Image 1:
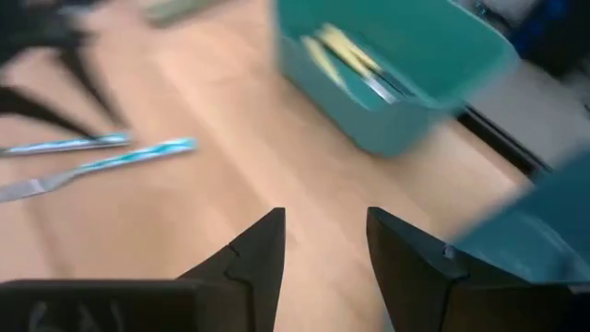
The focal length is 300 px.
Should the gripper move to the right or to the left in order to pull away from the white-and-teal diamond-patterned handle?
Right.
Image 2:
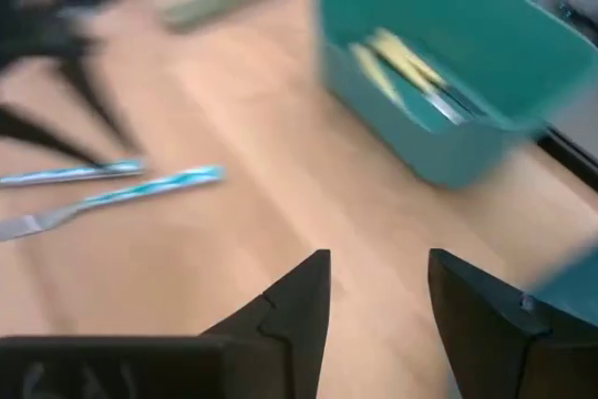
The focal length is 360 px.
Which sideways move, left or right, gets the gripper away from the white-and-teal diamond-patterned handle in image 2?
Right.
